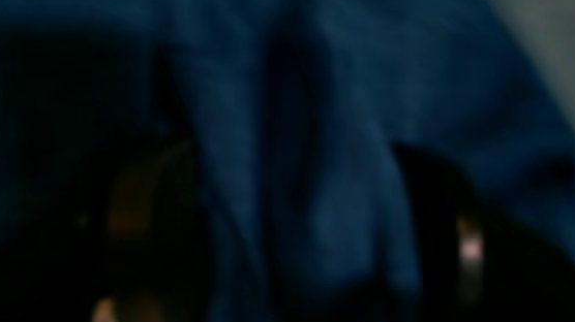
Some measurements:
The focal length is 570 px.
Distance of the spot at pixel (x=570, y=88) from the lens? around 4.4 in
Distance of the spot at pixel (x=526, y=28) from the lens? around 4.5 in
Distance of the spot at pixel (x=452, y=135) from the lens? around 4.2 in
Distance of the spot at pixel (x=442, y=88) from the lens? around 4.2 in
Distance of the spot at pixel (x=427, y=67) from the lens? around 4.2 in
